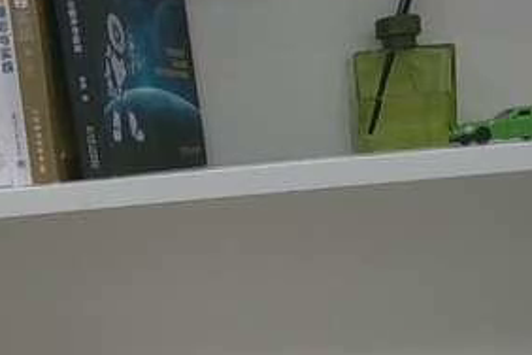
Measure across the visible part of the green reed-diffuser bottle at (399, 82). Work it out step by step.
True span ≈ 8.7 cm
Edge pixels: (355, 84), (455, 81)
Apparent span = √((455 - 355)² + (84 - 81)²) = 100 px
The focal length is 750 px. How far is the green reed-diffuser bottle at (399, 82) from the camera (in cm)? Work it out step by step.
Distance = focal length × true span / apparent span = 750 × 8.7 / 100 = 65.2 cm
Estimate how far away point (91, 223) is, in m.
0.69
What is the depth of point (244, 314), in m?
0.74
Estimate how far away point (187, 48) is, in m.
0.67
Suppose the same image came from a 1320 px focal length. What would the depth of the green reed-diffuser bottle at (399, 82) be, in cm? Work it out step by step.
Distance = focal length × true span / apparent span = 1320 × 8.7 / 100 = 114.8 cm
